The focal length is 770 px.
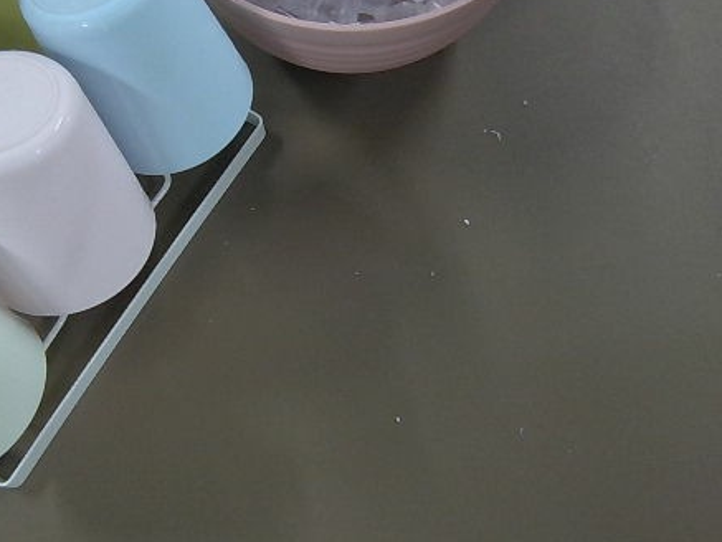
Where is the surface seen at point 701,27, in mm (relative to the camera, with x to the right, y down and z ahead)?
(196, -141, 451)

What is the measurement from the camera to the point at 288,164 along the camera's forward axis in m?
0.422

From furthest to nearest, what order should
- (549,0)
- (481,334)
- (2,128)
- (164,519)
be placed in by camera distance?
(549,0) → (481,334) → (164,519) → (2,128)

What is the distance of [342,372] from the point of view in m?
0.386

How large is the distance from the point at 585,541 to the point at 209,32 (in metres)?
0.281

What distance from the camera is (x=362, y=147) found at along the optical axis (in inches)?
16.75

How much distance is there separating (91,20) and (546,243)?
0.250 m

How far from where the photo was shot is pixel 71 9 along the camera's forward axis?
26.5 cm

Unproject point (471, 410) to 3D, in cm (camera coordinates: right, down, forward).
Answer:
(5.4, 6.8, 38.1)

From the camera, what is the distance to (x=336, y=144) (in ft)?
1.398

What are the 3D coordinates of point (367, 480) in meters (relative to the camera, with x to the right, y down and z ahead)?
(0.003, 0.100, 0.370)

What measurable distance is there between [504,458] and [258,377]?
126mm

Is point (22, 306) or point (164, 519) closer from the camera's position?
point (22, 306)

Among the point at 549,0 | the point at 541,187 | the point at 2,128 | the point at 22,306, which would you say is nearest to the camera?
the point at 2,128

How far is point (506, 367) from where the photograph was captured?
0.388 metres

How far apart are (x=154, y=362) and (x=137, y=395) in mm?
18

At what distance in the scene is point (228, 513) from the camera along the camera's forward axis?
14.34 inches

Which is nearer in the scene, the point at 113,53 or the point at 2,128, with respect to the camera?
the point at 2,128

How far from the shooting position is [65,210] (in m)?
0.270

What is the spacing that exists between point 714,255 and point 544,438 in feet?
0.438

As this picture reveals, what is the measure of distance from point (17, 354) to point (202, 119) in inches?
4.59

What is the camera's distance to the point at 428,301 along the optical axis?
0.398 metres

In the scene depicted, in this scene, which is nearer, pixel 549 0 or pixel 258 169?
pixel 258 169
